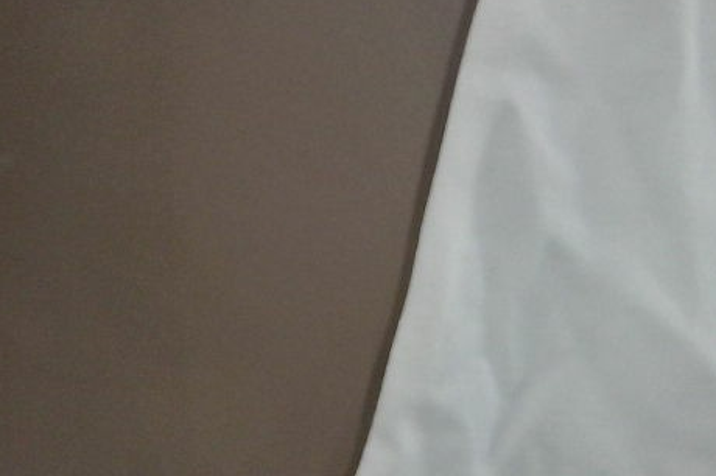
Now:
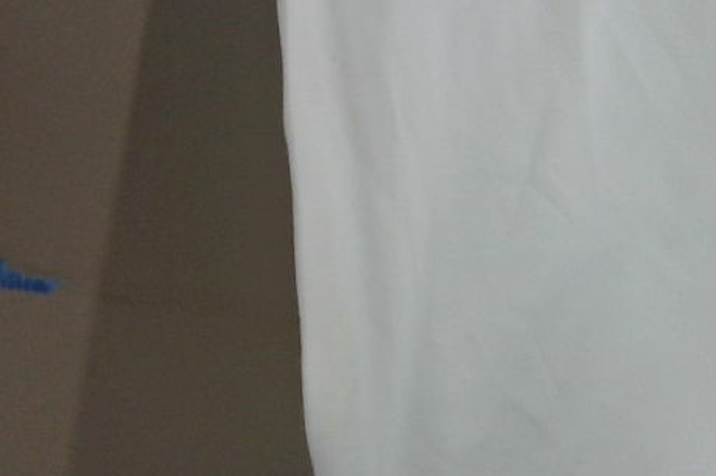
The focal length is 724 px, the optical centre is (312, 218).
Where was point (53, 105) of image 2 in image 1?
[263, 310]
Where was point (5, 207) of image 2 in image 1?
[177, 469]
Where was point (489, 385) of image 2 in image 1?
out of view
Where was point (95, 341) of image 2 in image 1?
out of view
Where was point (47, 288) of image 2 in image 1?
out of view
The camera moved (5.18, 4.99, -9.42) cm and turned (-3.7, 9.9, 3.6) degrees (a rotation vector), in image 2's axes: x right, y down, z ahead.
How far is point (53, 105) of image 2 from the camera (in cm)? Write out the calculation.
In image 1: (263, 310)
Lens distortion: small
Without the rotation = (263, 310) rotated by (3.7, -9.9, -3.6) degrees = (140, 271)
Disparity in y = 271 - 105 = 166 px
Pixels from centre = 271 - 218 = 53 px
Depth = (focal length * move down - pixels from centre * move ahead) / disparity = (724 * 4.99 - 53 * (-9.42)) / 166 = (3612.76 - (-499.26)) / 166 = 4112.02 / 166 = 24.8 cm
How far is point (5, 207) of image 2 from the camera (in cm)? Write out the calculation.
In image 1: (177, 469)
Lens distortion: small
Without the rotation = (177, 469) rotated by (3.7, -9.9, -3.6) degrees = (62, 440)
Disparity in y = 440 - 207 = 233 px
Pixels from centre = 440 - 218 = 222 px
Depth = (focal length * move down - pixels from centre * move ahead) / disparity = (724 * 4.99 - 222 * (-9.42)) / 233 = (3612.76 - (-2091.24)) / 233 = 5704 / 233 = 24.5 cm
